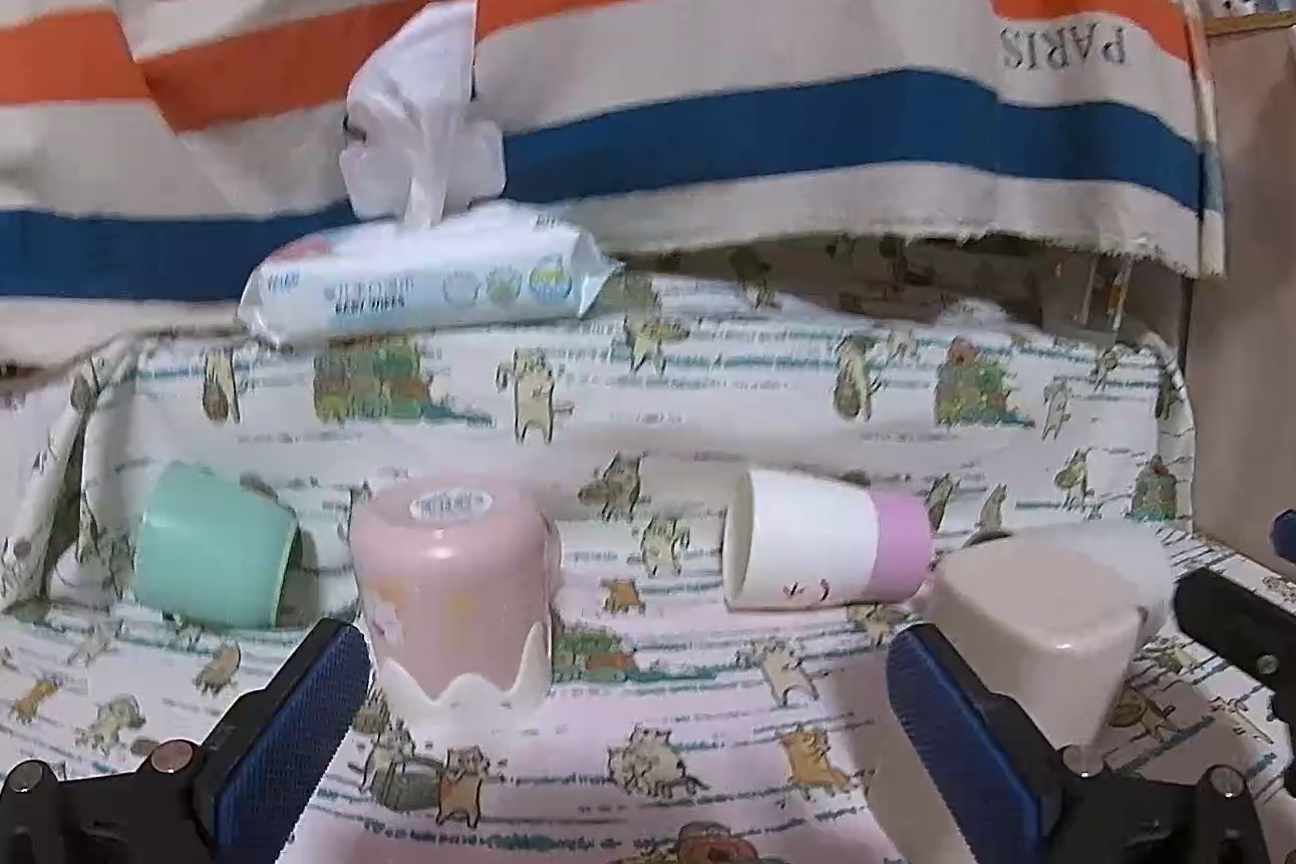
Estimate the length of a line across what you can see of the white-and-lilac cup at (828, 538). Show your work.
Real span ≈ 6.9 cm
Opposite edges: (827, 607), (830, 478)
Apparent span = √((830 − 827)² + (607 − 478)²) = 129 px
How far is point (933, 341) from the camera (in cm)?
37.7
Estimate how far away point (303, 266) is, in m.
0.298
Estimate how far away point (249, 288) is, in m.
0.296
